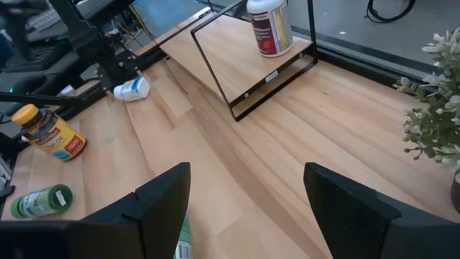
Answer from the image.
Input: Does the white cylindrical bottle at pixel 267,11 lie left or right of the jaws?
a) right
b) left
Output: a
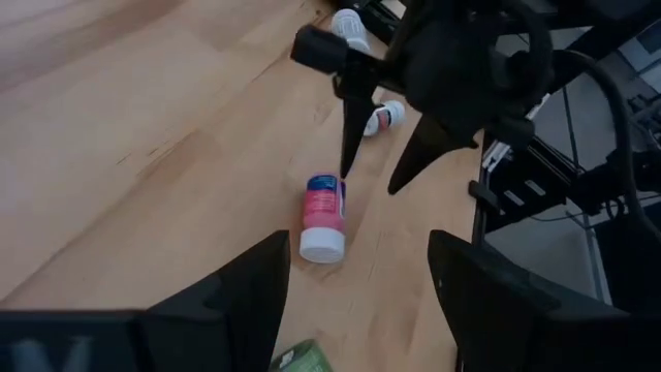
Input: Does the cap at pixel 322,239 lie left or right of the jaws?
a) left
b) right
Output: a
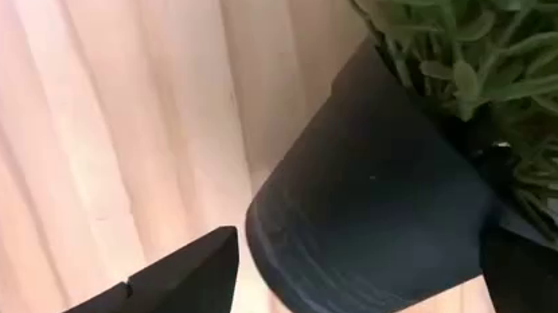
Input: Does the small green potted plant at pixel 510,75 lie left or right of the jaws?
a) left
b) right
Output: b
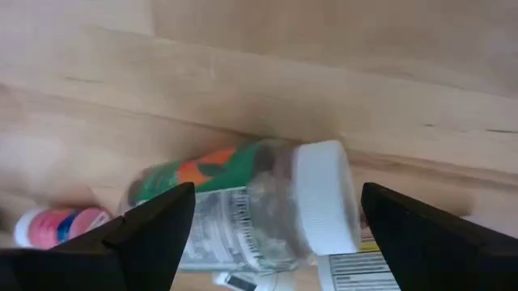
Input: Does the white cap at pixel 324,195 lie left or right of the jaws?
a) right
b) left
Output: a
